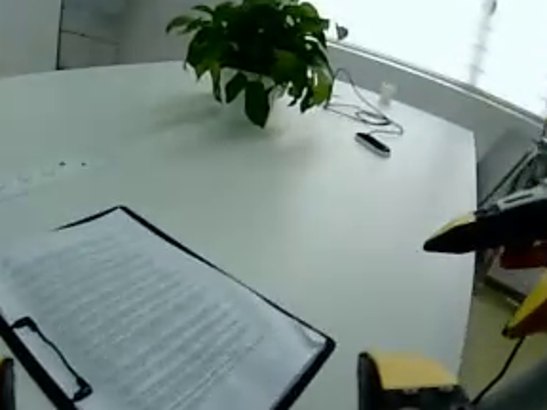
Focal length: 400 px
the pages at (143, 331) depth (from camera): 32.6 cm
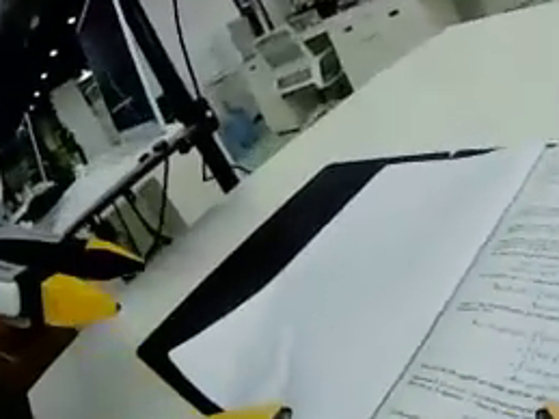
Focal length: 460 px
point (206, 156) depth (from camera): 75.9 cm
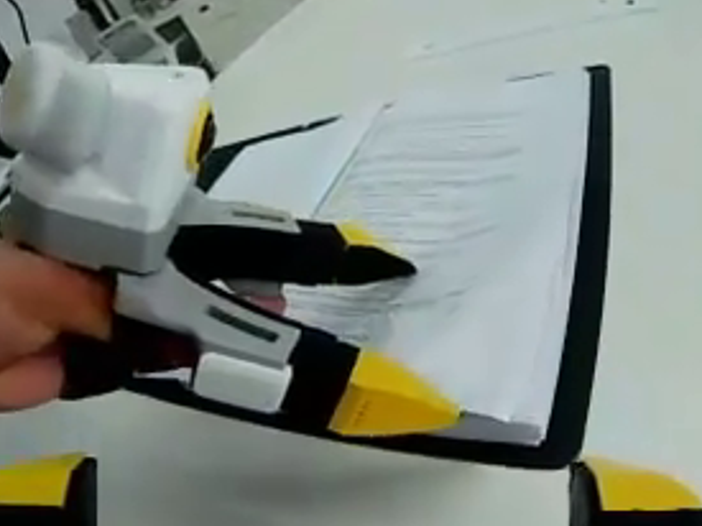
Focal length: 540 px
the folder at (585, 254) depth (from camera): 25.6 cm
